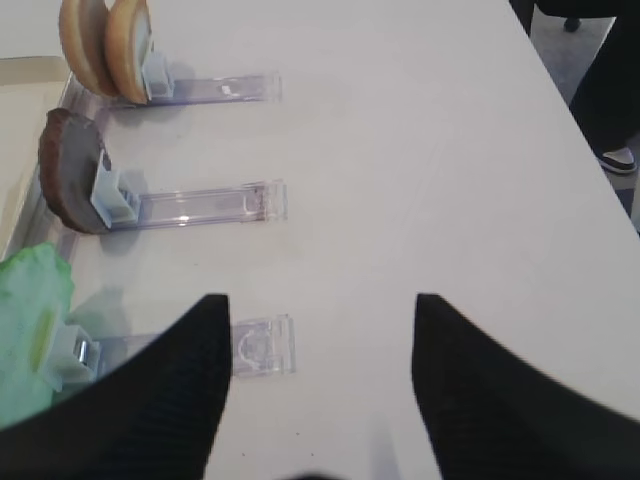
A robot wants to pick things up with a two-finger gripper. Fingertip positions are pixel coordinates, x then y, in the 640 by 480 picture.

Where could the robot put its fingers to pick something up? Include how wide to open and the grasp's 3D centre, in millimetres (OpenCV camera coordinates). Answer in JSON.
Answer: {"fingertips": [[24, 169], [114, 159]], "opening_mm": 60, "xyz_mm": [-177, -42, 345]}

